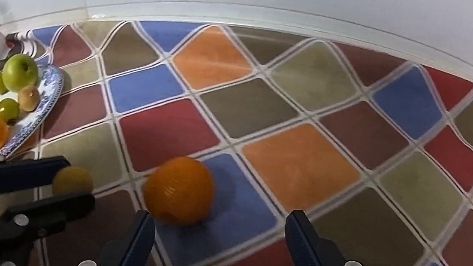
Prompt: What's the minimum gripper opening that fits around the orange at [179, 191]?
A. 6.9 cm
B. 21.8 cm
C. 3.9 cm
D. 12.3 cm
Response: C.

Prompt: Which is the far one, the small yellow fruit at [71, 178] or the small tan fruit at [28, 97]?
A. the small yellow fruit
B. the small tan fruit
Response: B.

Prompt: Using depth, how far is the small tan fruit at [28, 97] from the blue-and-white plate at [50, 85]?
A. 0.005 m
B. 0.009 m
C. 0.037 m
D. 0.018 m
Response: C.

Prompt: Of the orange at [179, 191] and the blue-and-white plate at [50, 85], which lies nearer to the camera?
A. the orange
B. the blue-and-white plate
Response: A.

